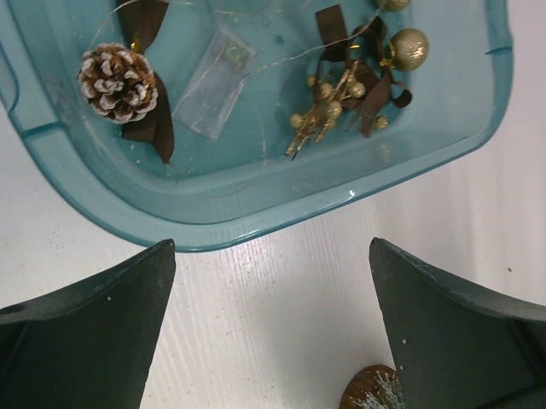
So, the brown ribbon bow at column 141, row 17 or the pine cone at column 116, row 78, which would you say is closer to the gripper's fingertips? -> The pine cone
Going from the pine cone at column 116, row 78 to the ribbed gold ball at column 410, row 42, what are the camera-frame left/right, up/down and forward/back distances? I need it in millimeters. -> Right: 212mm / up: 76mm / forward: 112mm
